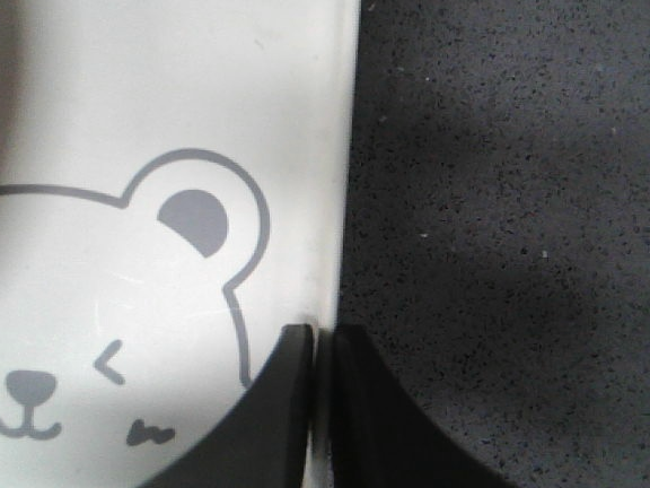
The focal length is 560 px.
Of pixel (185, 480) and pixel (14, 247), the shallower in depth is pixel (185, 480).
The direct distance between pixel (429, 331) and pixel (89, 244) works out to 143 mm.
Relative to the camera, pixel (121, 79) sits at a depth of 139 mm.
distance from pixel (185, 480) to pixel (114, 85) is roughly 106 mm
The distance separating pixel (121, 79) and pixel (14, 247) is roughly 49 mm.
